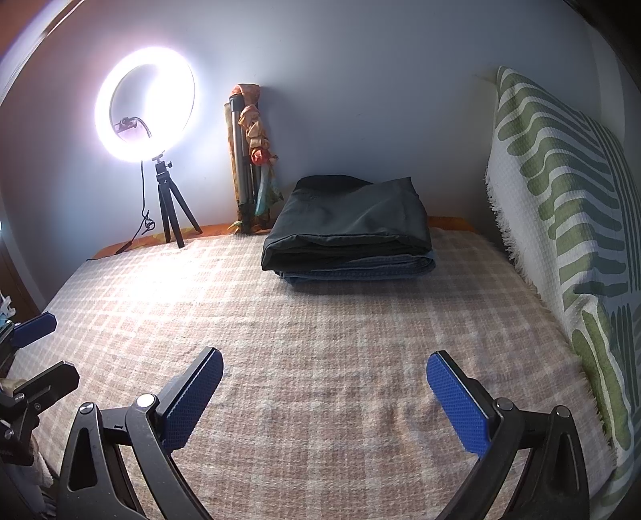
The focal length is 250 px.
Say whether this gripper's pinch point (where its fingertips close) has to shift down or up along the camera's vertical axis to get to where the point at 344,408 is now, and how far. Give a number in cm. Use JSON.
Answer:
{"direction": "down", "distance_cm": 9.1}

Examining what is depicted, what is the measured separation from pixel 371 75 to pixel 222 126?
33.3cm

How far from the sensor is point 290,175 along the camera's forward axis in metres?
0.516

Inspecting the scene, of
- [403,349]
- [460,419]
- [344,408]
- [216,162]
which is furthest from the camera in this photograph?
[216,162]

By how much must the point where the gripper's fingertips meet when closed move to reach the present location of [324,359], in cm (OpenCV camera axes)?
(0.3, 5.7, 13.0)

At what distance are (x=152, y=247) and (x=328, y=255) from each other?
0.467 metres

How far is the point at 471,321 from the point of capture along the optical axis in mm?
283

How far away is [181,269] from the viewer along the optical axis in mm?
422

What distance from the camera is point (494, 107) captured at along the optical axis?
0.364 metres

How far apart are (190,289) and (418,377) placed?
1.190 feet

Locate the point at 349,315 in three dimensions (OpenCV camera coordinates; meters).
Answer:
(0.038, 0.051, 0.312)

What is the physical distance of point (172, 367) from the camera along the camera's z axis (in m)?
0.248

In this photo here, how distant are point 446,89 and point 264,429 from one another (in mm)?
667

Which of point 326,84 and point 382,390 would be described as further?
point 326,84

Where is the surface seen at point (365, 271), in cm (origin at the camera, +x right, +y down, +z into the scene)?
(6.4, -0.5, 35.3)

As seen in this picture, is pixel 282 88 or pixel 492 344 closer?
pixel 492 344

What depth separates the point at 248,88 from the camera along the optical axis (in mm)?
366

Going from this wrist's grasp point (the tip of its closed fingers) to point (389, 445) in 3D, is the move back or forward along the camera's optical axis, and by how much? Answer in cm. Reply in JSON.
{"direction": "forward", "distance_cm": 4.4}

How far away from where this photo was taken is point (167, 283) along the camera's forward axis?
0.393 meters

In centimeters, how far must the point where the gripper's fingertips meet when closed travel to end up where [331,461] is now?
13.0

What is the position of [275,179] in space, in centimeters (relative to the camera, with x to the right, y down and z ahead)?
(-10.1, -21.6, 52.0)

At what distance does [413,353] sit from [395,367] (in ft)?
0.097

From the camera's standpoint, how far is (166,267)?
1.434ft

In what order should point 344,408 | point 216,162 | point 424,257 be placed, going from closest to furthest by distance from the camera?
1. point 344,408
2. point 424,257
3. point 216,162

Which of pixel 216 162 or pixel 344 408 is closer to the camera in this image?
pixel 344 408

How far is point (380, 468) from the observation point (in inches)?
6.16

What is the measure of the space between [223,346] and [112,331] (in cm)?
23.1
